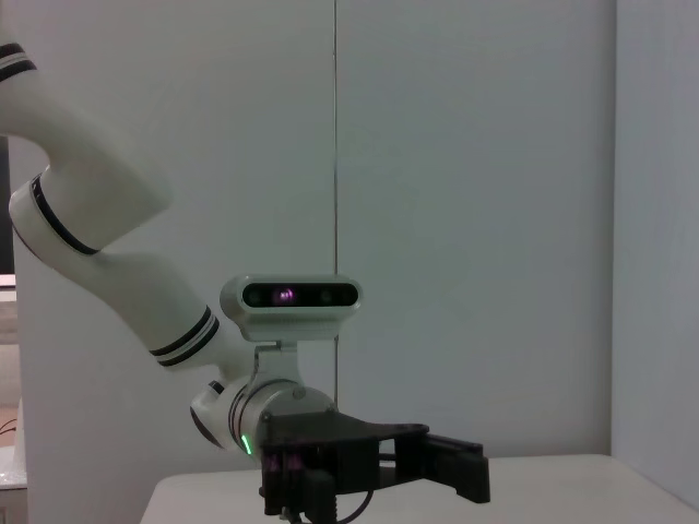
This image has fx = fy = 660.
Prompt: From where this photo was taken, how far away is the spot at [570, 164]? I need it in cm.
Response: About 84.6 cm

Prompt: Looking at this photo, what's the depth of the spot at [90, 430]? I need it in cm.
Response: About 80.6 cm

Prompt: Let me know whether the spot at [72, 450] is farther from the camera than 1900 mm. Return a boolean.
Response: False

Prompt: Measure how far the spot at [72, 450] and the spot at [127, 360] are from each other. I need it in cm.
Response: About 12.7 cm

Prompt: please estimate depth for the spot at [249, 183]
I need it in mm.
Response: About 802 mm

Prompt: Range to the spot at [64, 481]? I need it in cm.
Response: About 80.8 cm

